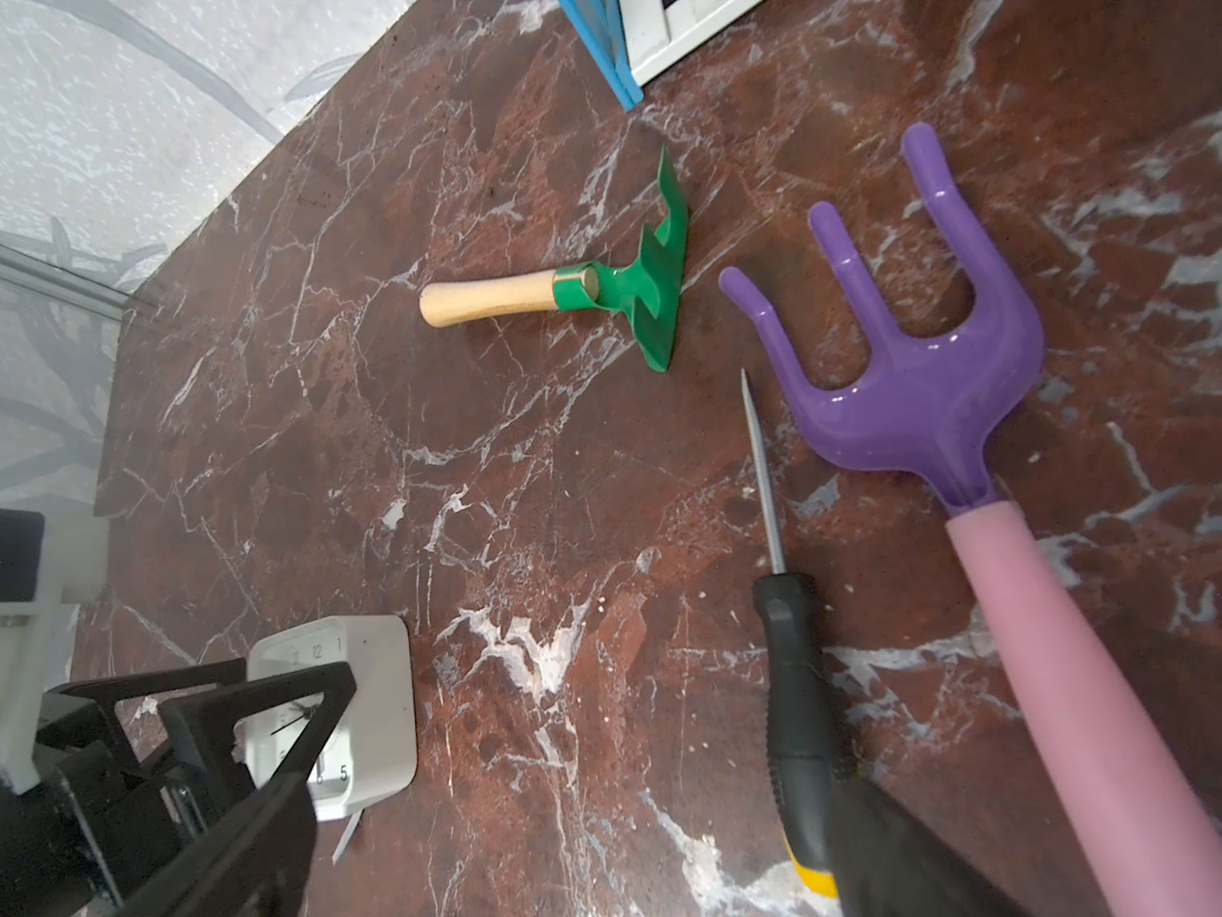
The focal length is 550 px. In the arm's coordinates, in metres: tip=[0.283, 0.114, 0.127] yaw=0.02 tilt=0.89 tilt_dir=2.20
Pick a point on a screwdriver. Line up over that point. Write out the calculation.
Screwdriver: at (811, 759)
Where the gripper would land: (769, 711)
Offset right in the picture ≈ 0.018 m
Offset up in the picture ≈ -0.008 m
Picture right, in the arm's axes = (cos(yaw), sin(yaw)) = (cos(0.02), sin(0.02)) = (1.000, 0.020)
Picture up, in the arm's axes = (-sin(yaw), cos(yaw)) = (-0.020, 1.000)
Move = offset right × picture right + offset up × picture up = 0.018 × (1.000, 0.020) + (-0.008) × (-0.020, 1.000) = (0.018, -0.008) m
New position = tip + move = (0.283, 0.114) + (0.018, -0.008) = (0.301, 0.106) m
Distance to move = √(0.018² + (-0.008)²) = 0.01970 m
Lined up already (within 0.02 m)? 0.01970 < 0.02, so yes
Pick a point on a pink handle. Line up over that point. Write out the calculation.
Pink handle: at (1177, 894)
Where the gripper would land: (769, 711)
Offset right in the picture ≈ 0.091 m
Offset up in the picture ≈ -0.025 m
Picture right, in the arm's axes = (cos(yaw), sin(yaw)) = (cos(0.02), sin(0.02)) = (1.000, 0.020)
Picture up, in the arm's axes = (-sin(yaw), cos(yaw)) = (-0.020, 1.000)
Move = offset right × picture right + offset up × picture up = 0.091 × (1.000, 0.020) + (-0.025) × (-0.020, 1.000) = (0.091, -0.023) m
New position = tip + move = (0.283, 0.114) + (0.091, -0.023) = (0.374, 0.091) m
Distance to move = √(0.091² + (-0.023)²) = 0.094 m
Lined up already (within 0.02 m)? 0.094 ≥ 0.02, so no
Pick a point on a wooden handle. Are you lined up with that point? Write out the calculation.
Wooden handle: at (482, 297)
Where the gripper would land: (769, 711)
Offset right in the picture ≈ -0.122 m
Offset up in the picture ≈ 0.179 m
Picture right, in the arm's axes = (cos(yaw), sin(yaw)) = (cos(0.02), sin(0.02)) = (1.000, 0.020)
Picture up, in the arm's axes = (-sin(yaw), cos(yaw)) = (-0.020, 1.000)
Move = offset right × picture right + offset up × picture up = -0.122 × (1.000, 0.020) + 0.179 × (-0.020, 1.000) = (-0.126, 0.177) m
New position = tip + move = (0.283, 0.114) + (-0.126, 0.177) = (0.157, 0.291) m
Distance to move = √((-0.126)² + 0.177²) = 0.217 m
Lined up (within 0.02 m)? 0.217 ≥ 0.02, so no
